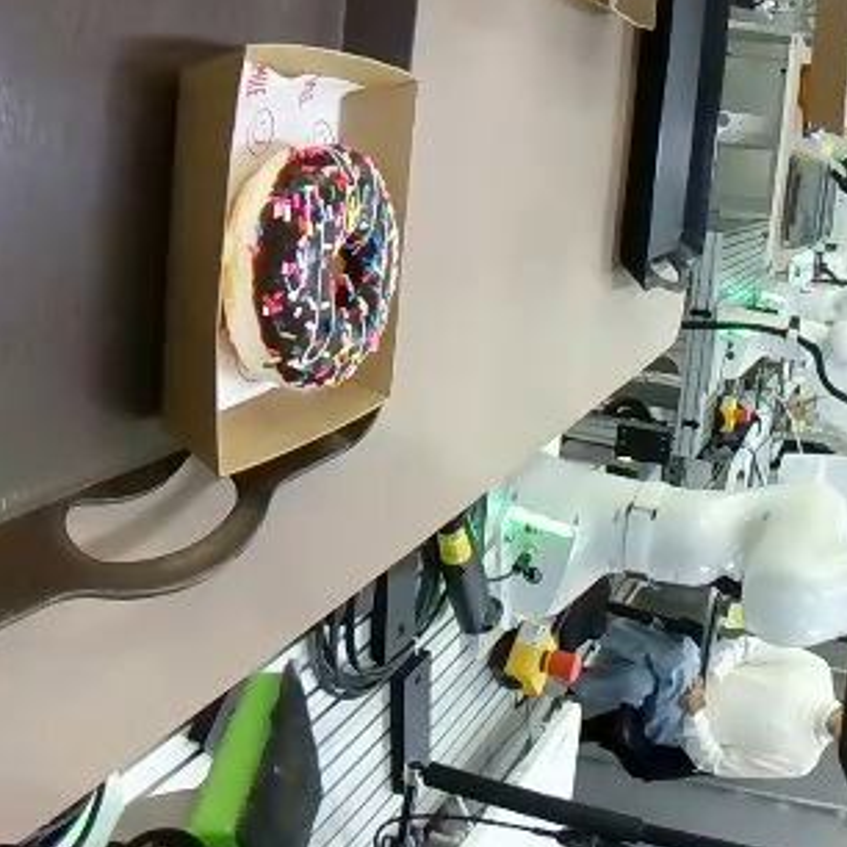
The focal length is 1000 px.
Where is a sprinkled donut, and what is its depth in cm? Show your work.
Location: (311, 239)
Edge pixels: (310, 148), (310, 386)
Span in pixels = 386 - 148 = 238 px
Actual span ≈ 8.7 cm
Distance from the camera = focal length * actual span / span in pixels = 1000 * 8.7 / 238 = 36.6 cm
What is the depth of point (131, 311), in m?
0.32
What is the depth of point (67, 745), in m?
0.31
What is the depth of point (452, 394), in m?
0.60
